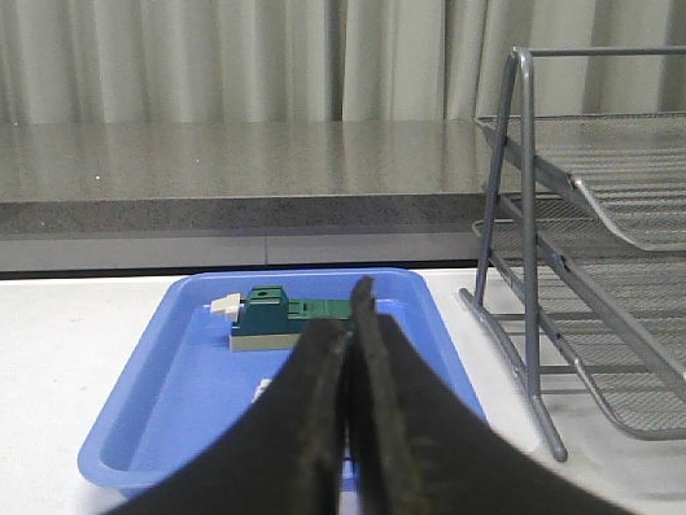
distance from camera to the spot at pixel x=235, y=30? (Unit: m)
Approximately 1.193 metres
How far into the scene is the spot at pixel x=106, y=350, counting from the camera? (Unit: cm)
Approximately 59.8 centimetres
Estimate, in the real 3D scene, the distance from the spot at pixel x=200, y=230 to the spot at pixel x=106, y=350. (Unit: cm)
Approximately 19.8 centimetres
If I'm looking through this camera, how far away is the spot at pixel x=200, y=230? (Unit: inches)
Approximately 29.5 inches
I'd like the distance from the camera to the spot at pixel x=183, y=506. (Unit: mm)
Approximately 64 millimetres
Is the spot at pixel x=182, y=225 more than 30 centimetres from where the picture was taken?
Yes
